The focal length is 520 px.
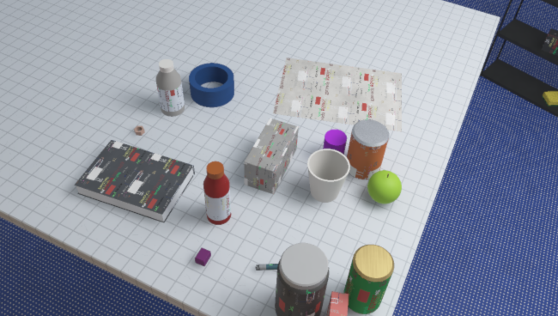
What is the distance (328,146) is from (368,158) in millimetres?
92

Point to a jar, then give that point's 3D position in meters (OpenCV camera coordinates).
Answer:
[300, 285], at (0.032, 0.183, 0.757)

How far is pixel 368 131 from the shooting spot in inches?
40.02

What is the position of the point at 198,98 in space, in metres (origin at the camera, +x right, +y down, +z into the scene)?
(-0.182, -0.136, 1.191)

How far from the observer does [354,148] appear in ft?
3.355

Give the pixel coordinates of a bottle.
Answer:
(217,194)

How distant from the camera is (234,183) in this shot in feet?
3.482

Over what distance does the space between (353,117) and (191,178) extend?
0.396 m

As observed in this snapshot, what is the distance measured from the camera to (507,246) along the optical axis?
1.876 meters

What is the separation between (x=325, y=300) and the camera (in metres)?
0.902

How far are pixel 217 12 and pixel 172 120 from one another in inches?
17.12

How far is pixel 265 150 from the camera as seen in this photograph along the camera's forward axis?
3.366 feet

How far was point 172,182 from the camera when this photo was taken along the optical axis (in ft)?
3.353

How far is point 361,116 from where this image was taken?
1202 millimetres

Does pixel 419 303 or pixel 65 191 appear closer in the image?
pixel 65 191

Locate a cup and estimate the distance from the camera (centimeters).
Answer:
(327, 170), 105.2 centimeters

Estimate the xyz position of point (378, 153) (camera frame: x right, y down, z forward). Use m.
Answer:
(0.194, -0.009, 1.015)

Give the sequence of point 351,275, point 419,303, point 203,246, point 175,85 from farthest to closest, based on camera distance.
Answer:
point 419,303 > point 175,85 > point 203,246 > point 351,275

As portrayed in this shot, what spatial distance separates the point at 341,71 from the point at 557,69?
1.790 m
